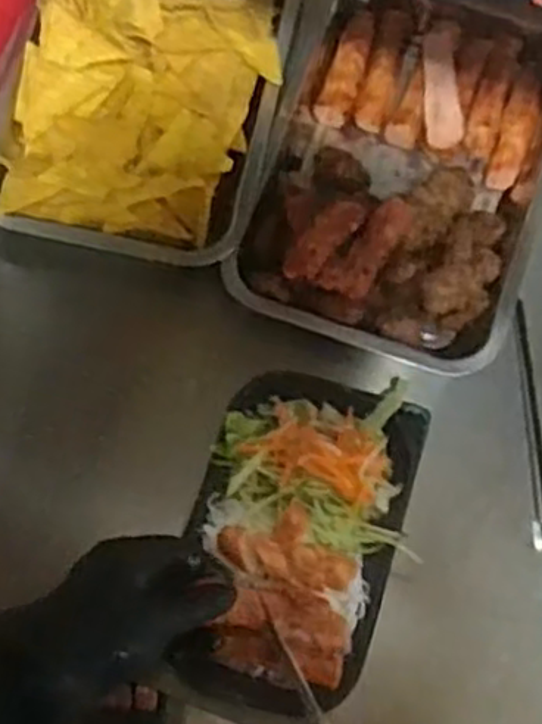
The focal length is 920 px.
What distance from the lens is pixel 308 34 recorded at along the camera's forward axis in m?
0.740

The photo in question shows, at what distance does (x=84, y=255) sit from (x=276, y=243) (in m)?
0.411

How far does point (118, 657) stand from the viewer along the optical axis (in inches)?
20.13

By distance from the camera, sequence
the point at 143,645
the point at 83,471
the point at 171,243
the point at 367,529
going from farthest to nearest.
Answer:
the point at 83,471 → the point at 171,243 → the point at 367,529 → the point at 143,645

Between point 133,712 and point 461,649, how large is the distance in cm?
82.4

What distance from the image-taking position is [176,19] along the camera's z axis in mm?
699

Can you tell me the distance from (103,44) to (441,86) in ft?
0.836

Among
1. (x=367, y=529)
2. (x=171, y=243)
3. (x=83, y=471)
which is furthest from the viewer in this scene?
(x=83, y=471)

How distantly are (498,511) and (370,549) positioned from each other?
10.9 cm

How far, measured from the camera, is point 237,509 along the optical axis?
616mm

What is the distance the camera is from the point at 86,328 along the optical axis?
3.557 feet

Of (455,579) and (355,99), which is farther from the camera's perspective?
(355,99)

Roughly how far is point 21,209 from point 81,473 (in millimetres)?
553

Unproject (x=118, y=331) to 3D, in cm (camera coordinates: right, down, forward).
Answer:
(-18.3, -3.6, 109.3)

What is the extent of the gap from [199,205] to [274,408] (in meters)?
0.166

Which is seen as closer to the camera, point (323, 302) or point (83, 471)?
point (323, 302)

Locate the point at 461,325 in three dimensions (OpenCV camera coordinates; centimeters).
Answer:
(13.7, -2.5, 68.5)

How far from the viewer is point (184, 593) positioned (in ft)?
1.810

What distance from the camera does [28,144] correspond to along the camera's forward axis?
2.305 feet

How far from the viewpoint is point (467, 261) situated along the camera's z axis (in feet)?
2.275

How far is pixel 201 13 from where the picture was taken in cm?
70.2

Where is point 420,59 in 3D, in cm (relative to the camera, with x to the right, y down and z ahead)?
(11.3, -23.1, 73.3)

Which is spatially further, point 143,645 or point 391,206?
point 391,206
